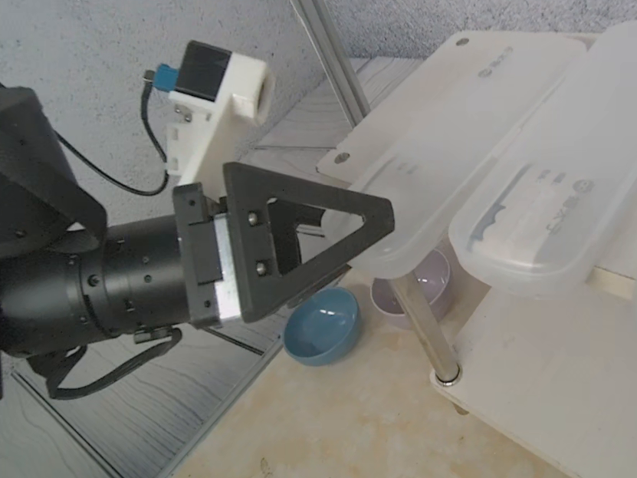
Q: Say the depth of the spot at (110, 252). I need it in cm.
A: approximately 28 centimeters
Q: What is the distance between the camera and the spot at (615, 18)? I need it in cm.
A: approximately 45 centimeters
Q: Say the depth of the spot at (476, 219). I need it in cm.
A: approximately 27 centimeters
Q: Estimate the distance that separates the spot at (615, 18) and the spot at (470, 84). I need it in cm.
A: approximately 21 centimeters
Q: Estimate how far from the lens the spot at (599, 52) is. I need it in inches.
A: approximately 13 inches
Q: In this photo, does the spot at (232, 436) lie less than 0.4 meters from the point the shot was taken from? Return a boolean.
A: false
